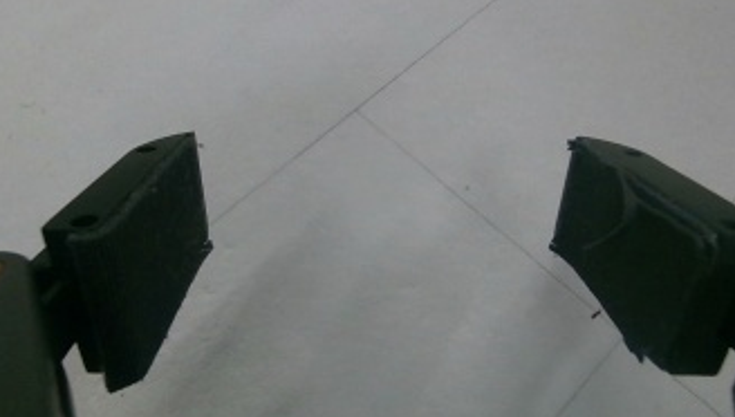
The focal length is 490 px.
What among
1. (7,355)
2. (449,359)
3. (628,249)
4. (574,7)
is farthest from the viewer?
(574,7)

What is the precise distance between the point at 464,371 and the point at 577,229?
4.1 centimetres

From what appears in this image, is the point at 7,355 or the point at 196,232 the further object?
the point at 196,232

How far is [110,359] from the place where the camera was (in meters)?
0.075

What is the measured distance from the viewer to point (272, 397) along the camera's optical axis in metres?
0.111

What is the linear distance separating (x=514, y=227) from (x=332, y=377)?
0.060m

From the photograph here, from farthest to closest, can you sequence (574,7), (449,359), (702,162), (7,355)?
(574,7), (702,162), (449,359), (7,355)

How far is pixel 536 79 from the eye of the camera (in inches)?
5.91

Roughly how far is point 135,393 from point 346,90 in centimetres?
10.1

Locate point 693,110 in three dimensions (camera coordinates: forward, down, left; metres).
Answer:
(0.143, -0.028, -0.094)

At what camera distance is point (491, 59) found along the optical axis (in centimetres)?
15.4

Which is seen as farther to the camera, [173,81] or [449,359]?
[173,81]

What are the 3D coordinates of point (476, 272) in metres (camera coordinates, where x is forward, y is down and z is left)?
(0.124, 0.016, -0.027)

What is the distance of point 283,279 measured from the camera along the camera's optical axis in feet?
0.407

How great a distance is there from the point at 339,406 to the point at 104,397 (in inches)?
2.19

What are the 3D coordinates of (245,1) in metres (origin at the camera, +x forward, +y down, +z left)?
(0.168, -0.072, 0.043)

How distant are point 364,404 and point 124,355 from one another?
0.056m

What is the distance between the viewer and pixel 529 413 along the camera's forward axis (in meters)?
0.110

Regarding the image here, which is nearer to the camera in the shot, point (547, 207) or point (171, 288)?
point (171, 288)

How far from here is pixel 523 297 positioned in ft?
0.398

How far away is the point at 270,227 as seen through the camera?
0.130 metres

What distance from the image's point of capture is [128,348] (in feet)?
0.249

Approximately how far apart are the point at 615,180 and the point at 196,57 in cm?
13.0
